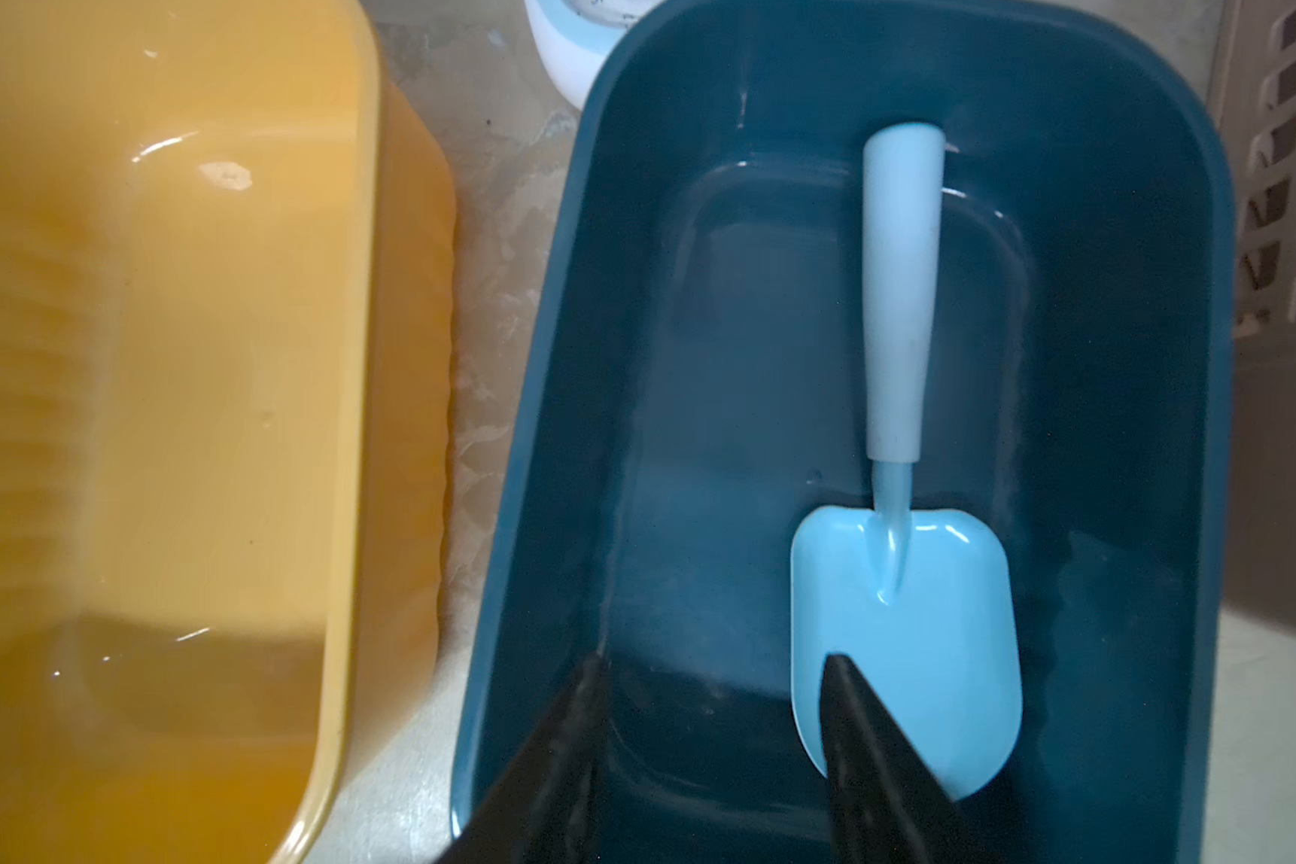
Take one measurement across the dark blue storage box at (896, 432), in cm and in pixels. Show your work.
Real size ≈ 16.7 cm
Opposite edges: (521, 403), (1225, 458)
Size in pixels = √((1225 - 521)² + (458 - 403)²) = 706 px
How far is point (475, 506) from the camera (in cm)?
18.8
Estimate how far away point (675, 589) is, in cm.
17.7
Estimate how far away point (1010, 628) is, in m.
0.160
